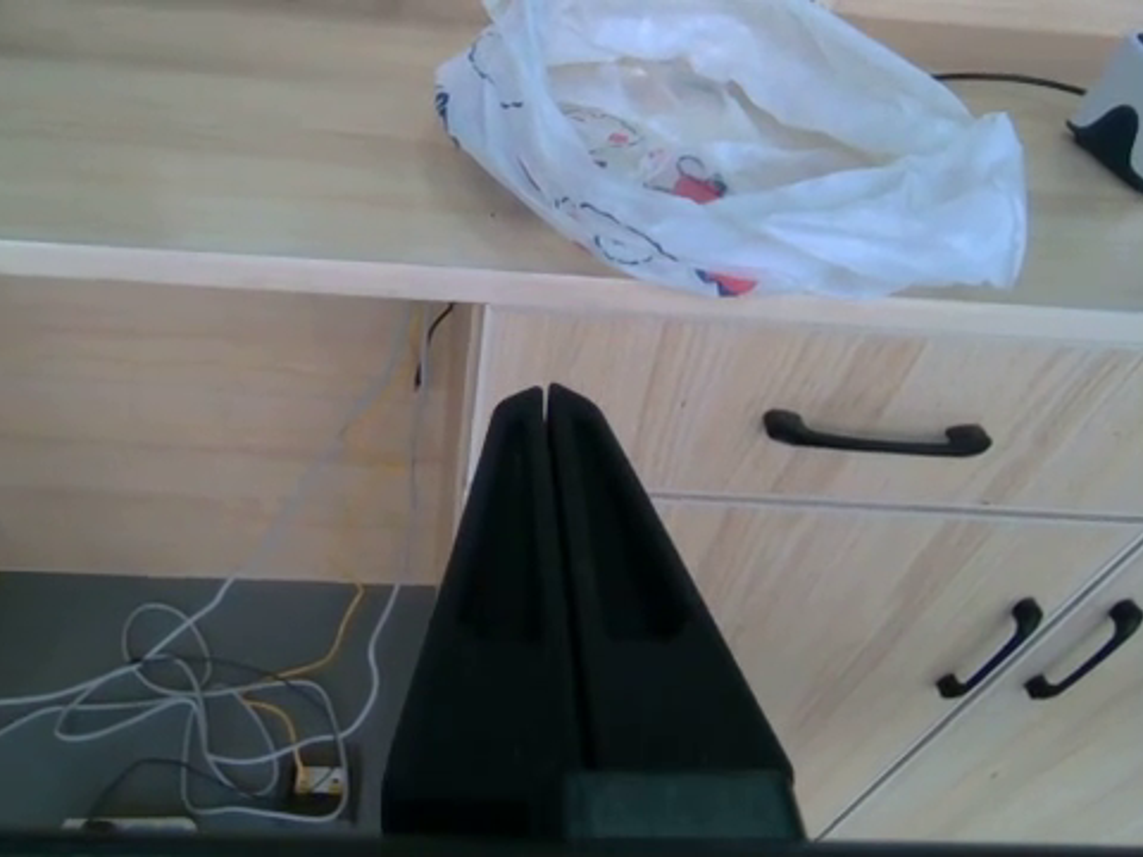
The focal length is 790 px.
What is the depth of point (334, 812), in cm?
105.3
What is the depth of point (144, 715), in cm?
110.3
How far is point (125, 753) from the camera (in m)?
1.068
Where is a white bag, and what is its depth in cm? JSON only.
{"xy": [715, 134], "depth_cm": 48.3}
